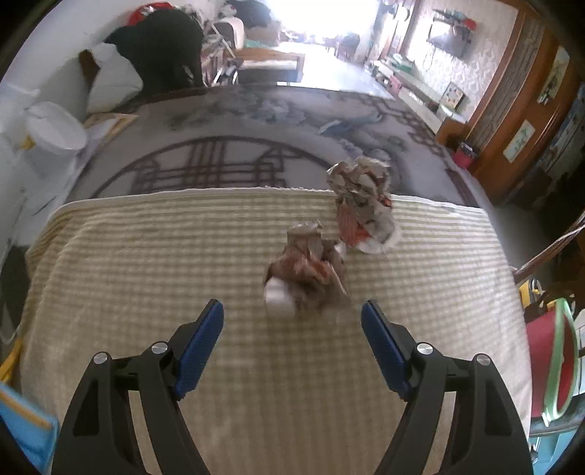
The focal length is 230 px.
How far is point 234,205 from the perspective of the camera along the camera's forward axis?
22.8 cm

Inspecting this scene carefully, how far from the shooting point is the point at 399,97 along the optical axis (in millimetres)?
2235

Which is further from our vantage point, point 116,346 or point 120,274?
point 120,274

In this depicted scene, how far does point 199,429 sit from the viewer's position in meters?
0.122

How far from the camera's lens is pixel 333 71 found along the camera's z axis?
2608mm

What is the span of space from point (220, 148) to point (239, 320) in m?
0.227

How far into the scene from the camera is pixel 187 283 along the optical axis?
0.596 feet

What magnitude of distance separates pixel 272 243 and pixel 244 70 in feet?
5.780

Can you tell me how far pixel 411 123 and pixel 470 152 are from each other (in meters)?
1.959

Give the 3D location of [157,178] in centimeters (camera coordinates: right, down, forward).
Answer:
(-17.2, -8.6, 24.0)

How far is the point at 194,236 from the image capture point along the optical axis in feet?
0.671

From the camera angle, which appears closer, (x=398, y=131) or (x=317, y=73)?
(x=398, y=131)

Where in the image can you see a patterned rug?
(238,146)

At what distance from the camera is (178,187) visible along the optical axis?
23.5 centimetres

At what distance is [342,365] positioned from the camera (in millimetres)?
163

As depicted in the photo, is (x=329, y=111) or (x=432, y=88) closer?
(x=329, y=111)

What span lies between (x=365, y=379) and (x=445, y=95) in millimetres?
3115

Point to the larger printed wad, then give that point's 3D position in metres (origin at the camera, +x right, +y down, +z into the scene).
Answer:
(366, 205), at (0.062, -0.035, 0.182)

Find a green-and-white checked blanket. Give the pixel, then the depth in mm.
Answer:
(183, 263), 190 mm

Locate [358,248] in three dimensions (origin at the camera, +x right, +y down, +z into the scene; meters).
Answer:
(0.066, 0.002, 0.218)
